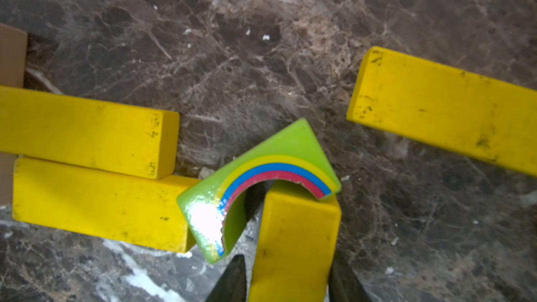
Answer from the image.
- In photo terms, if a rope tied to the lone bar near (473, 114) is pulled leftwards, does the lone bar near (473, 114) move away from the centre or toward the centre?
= toward the centre
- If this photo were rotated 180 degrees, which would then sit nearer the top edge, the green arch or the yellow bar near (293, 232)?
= the yellow bar
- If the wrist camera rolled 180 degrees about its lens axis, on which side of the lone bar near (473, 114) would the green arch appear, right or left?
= right
